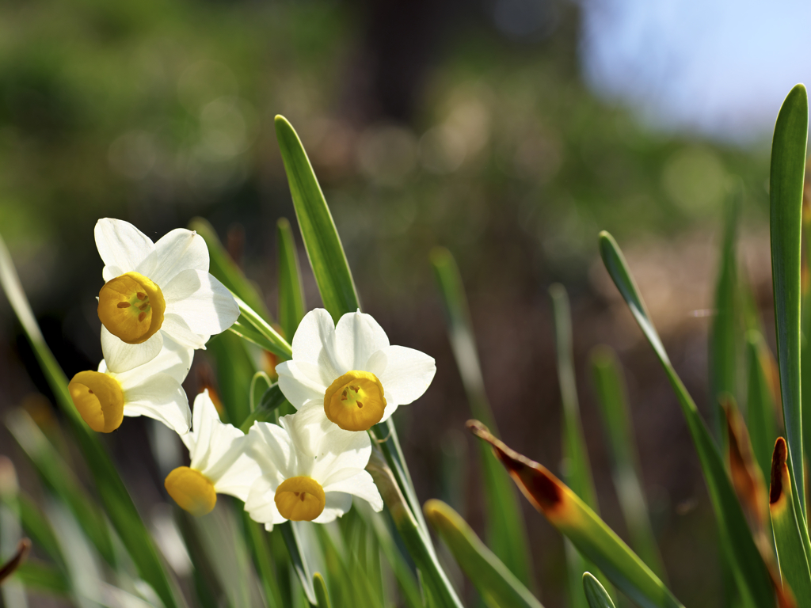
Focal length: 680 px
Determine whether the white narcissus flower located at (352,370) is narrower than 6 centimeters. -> Yes.
